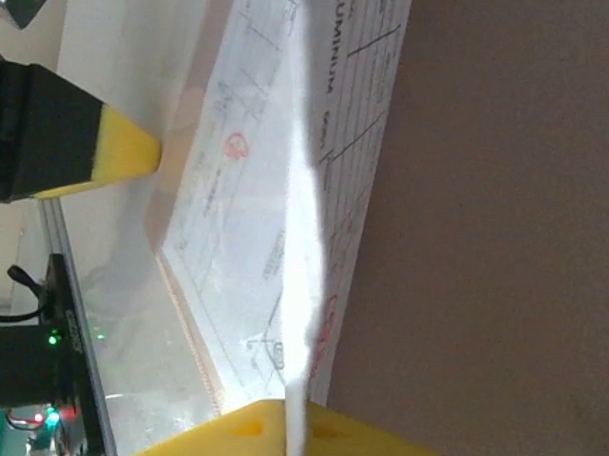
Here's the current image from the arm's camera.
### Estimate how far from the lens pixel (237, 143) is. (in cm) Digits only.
20.5

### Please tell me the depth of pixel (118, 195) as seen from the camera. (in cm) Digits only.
33.7

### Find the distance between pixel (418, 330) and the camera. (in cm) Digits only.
12.6

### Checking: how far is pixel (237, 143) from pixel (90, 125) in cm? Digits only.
8.3

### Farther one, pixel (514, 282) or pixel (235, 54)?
pixel (235, 54)

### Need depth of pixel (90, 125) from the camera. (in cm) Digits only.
24.4

